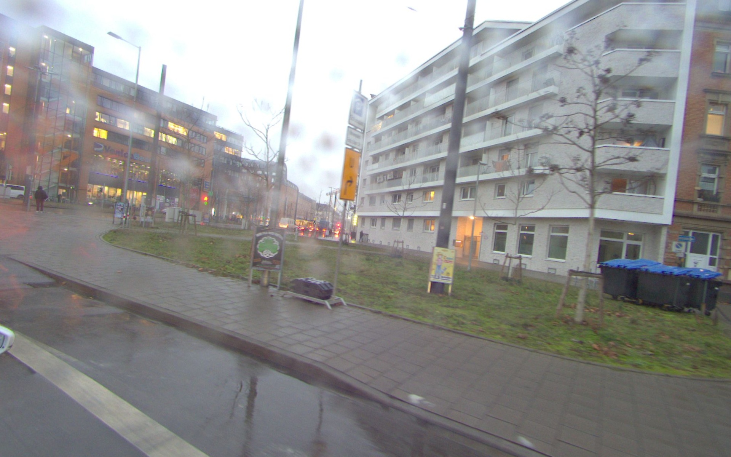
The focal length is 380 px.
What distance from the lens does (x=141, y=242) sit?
14.0 m

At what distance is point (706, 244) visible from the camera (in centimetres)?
2265

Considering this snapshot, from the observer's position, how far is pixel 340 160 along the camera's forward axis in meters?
6.75

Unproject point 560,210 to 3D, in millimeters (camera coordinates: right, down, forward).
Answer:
(13104, -1813, 25429)

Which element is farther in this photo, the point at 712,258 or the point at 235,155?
the point at 712,258

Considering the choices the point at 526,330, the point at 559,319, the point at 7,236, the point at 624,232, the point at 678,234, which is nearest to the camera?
the point at 526,330

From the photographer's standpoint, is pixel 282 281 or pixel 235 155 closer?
pixel 282 281

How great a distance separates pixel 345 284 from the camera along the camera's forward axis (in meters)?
9.86

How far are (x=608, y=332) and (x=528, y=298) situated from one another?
4144 millimetres

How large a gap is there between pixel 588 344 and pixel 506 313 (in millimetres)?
2170

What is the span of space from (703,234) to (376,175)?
38.0 meters

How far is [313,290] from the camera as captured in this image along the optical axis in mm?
7059

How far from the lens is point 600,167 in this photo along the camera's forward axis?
7404mm

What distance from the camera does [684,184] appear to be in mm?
22457

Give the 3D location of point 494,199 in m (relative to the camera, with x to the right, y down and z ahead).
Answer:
(10.67, -3.18, 31.51)

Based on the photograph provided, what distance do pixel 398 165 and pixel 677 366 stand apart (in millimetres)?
42494

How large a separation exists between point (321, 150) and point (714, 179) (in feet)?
89.1

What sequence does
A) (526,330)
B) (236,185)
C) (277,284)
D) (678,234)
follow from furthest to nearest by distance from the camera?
(236,185) → (678,234) → (277,284) → (526,330)

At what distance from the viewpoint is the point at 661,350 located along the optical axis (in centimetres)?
650

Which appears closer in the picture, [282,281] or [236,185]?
[282,281]

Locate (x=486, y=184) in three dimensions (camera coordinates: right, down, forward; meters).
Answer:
(10.33, -4.49, 32.58)

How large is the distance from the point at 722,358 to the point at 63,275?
12.1 metres

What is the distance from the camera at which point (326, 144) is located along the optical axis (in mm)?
6774
